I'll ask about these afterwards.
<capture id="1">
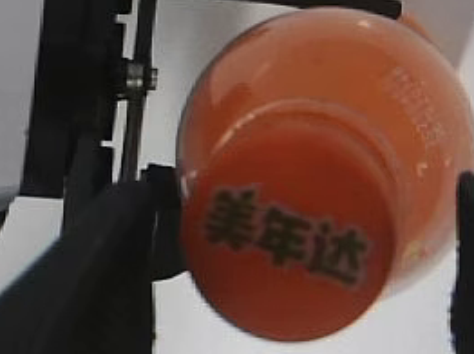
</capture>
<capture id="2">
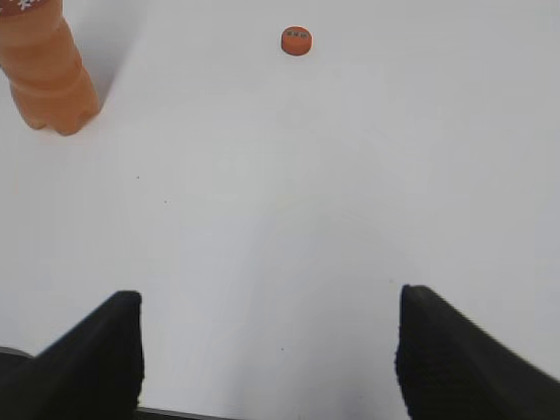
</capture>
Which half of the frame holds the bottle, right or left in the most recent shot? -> left
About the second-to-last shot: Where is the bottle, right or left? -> right
